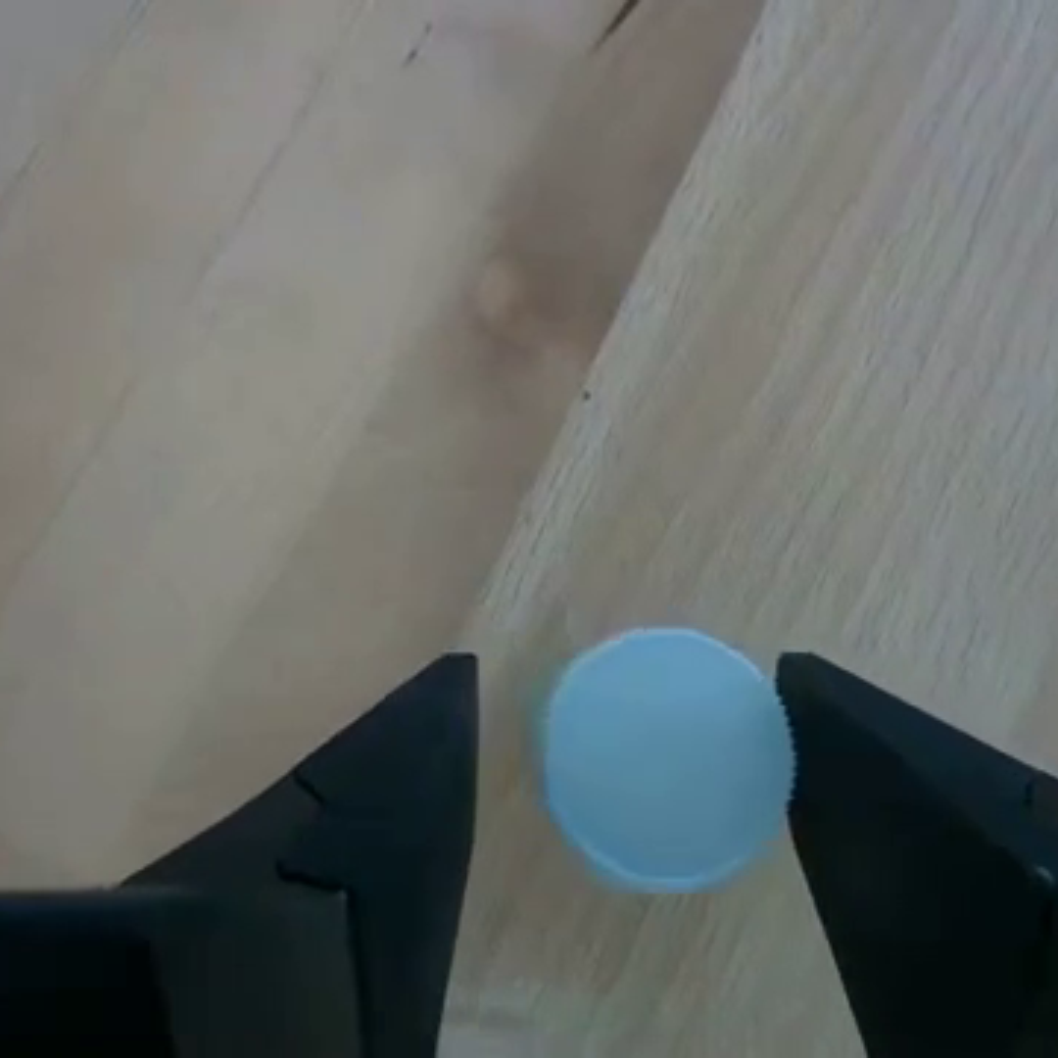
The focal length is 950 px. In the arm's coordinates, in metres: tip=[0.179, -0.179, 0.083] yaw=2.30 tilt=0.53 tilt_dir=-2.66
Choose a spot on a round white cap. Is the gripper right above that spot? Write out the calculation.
Round white cap: pixel (671, 756)
Going straight down, the gripper lands at: (622, 703)
Gap right in the image ≈ 0.001 m
Gap up in the image ≈ -0.005 m
Image right, in the arm's axes = (cos(yaw), sin(yaw)) = (cos(2.30), sin(2.30)) = (-0.666, 0.746)
Image up, in the arm's axes = (-sin(yaw), cos(yaw)) = (-0.746, -0.666)
Move = gap right × image right + gap up × image up = 0.001 × (-0.666, 0.746) + (-0.005) × (-0.746, -0.666) = (0.003, 0.004) m
Goal = tip + move = (0.179, -0.179) + (0.003, 0.004) = (0.182, -0.175) m
Length of the move = √(0.003² + 0.004²) = 0.005 m
Lined up (within 0.02 m)? 0.005 < 0.02, so yes
